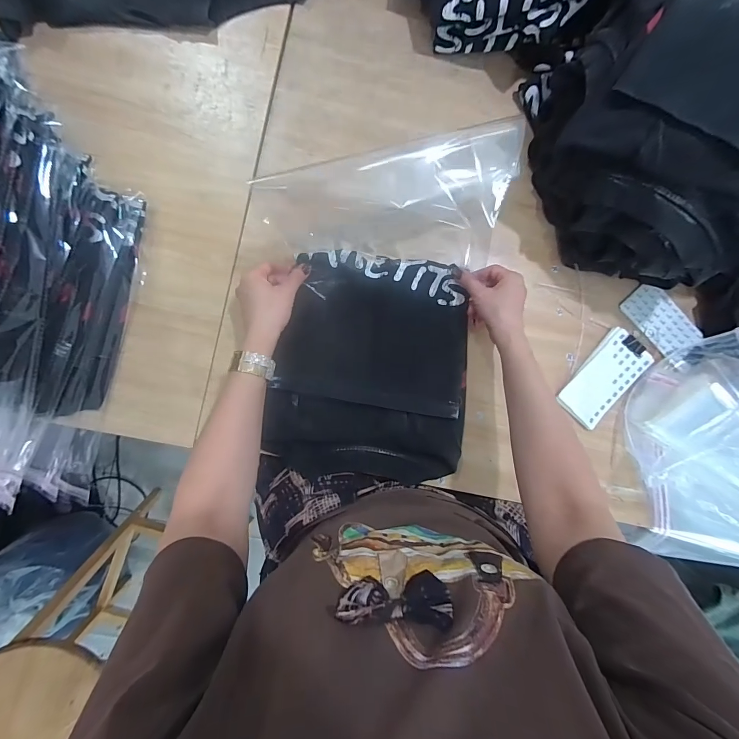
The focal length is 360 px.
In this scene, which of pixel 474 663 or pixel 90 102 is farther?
pixel 90 102

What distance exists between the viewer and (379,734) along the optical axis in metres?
0.178

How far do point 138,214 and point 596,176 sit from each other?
0.580 meters

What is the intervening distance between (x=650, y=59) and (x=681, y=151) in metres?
0.100

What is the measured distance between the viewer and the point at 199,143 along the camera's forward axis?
0.508 metres

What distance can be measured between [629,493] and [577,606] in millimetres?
353

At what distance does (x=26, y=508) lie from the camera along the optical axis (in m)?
1.085

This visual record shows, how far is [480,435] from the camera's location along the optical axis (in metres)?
0.521

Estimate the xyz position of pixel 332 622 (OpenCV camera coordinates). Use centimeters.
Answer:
(-2.4, 16.2, 23.4)

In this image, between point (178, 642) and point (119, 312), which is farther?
point (119, 312)

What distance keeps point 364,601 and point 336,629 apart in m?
0.023

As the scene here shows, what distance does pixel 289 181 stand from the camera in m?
0.448

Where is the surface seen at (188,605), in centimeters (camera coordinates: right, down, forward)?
(-12.2, 15.9, 24.6)

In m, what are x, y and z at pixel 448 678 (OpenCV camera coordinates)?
(0.042, 0.165, 0.196)

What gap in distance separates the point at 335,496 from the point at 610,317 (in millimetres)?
480

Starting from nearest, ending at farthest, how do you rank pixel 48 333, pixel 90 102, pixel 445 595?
pixel 445 595 < pixel 48 333 < pixel 90 102

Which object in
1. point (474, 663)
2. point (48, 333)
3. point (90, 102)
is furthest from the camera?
point (90, 102)

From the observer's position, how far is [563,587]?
0.279 meters

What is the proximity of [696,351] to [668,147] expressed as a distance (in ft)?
1.024

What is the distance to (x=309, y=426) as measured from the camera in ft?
1.635

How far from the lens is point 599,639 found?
0.232m

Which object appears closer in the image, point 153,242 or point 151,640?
point 151,640

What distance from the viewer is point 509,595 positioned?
0.238 m
